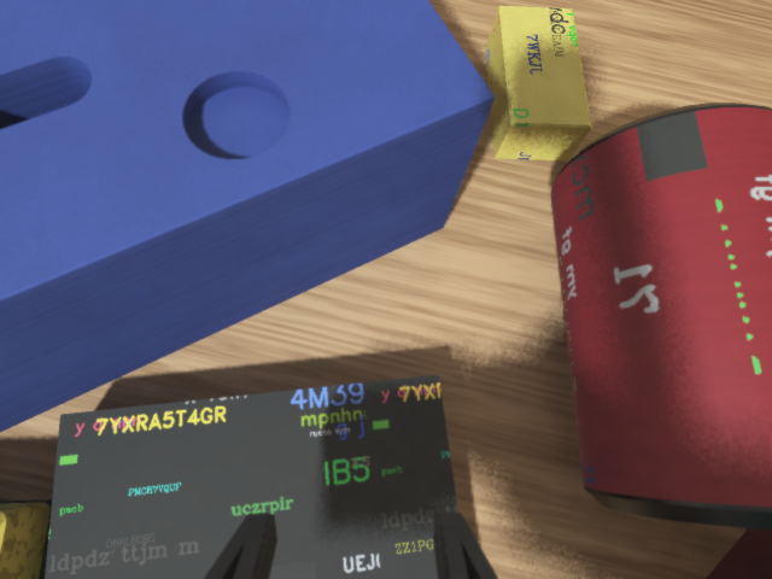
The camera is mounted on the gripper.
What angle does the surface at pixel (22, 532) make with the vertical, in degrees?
0°
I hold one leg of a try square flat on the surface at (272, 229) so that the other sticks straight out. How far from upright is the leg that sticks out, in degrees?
90°
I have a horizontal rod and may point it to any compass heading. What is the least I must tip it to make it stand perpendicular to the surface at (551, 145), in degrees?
0°
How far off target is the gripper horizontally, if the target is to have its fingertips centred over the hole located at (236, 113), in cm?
10 centimetres
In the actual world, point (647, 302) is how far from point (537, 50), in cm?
12 centimetres
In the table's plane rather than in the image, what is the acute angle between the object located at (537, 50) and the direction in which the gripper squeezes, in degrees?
90°
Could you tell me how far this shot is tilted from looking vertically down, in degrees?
18°
